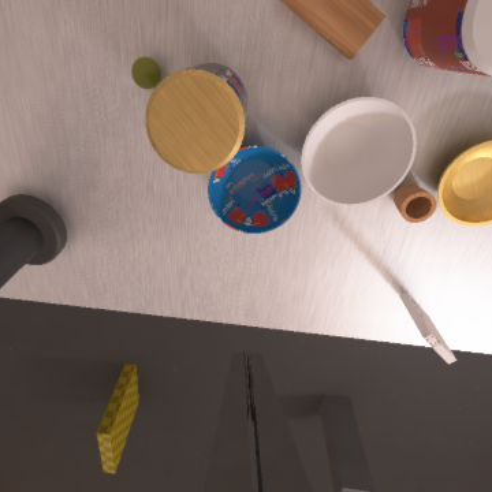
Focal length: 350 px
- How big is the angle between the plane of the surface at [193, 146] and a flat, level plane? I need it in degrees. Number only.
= 0
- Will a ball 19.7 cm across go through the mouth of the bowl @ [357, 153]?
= No.
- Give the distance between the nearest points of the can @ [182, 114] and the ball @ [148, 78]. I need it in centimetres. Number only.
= 1.4
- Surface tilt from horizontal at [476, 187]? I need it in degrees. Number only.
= 0
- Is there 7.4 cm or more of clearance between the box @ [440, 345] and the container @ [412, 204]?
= Yes.
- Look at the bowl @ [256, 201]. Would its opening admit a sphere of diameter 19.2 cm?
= No.
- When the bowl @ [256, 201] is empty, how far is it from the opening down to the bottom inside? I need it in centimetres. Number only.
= 3.5
